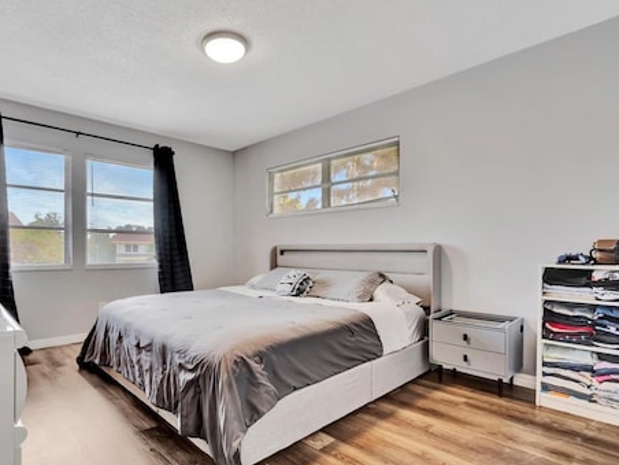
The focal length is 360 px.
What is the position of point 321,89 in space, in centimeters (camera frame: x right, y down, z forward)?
(9, -136, 355)

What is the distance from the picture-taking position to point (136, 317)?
249 centimetres

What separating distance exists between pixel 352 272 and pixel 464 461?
6.58 ft

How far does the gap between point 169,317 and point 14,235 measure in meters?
2.45

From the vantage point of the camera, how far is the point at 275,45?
2758mm

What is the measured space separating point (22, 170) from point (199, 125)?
197cm

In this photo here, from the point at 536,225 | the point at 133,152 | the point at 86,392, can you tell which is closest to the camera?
the point at 86,392

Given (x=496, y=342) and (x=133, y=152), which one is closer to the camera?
(x=496, y=342)

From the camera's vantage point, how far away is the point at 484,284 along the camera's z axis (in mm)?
3166

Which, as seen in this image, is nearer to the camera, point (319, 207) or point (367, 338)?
point (367, 338)

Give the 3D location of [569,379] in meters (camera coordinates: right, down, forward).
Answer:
(1.68, 0.97, 2.51)

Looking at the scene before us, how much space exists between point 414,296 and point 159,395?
7.59 ft

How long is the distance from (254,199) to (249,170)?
45cm

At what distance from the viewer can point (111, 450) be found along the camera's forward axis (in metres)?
1.81

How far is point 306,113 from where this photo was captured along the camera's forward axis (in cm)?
414

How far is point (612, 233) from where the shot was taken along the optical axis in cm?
267

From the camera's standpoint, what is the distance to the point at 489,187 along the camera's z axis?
3188mm

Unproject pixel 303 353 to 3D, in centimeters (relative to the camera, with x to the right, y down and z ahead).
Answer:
(-5, 71, 207)

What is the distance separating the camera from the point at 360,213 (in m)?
3.99

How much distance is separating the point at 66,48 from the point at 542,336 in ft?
13.1

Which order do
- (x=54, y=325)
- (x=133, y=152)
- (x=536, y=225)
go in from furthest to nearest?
1. (x=133, y=152)
2. (x=54, y=325)
3. (x=536, y=225)

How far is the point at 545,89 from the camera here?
9.69 feet

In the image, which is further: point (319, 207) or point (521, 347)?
point (319, 207)
